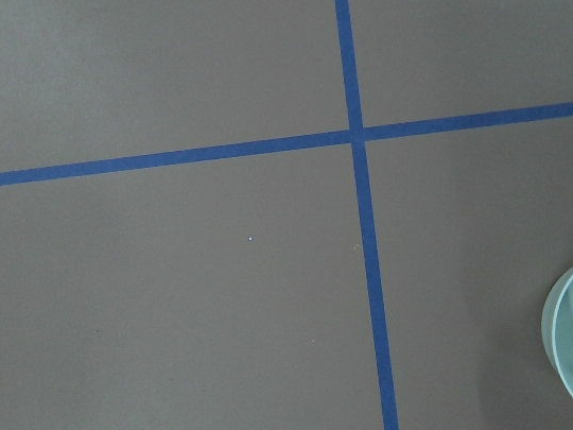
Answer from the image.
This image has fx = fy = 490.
The depth of pixel (397, 63) is 0.361 m.
The segment joining pixel (375, 201) and pixel (397, 63) has a length of 0.103 m.
The 3D distance between pixel (27, 396) and pixel (528, 297) comes to 0.375 m.
In this image, the depth of pixel (434, 6) is roughly 0.362 m.
Pixel (27, 396) appears at a camera distance of 0.371 m.
The camera sees pixel (528, 297) at a depth of 0.342 m.
